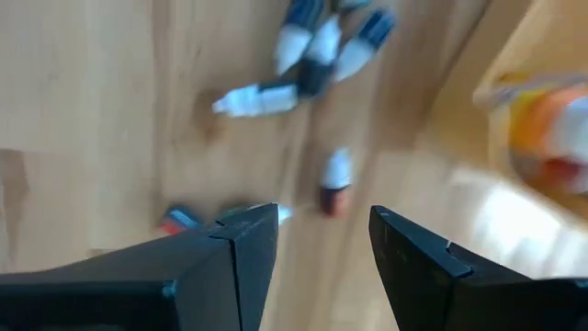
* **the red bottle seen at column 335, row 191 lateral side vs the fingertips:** Right
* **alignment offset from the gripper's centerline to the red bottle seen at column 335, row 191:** Right 0.015m, then down 0.032m
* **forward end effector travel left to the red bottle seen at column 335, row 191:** 0.093m
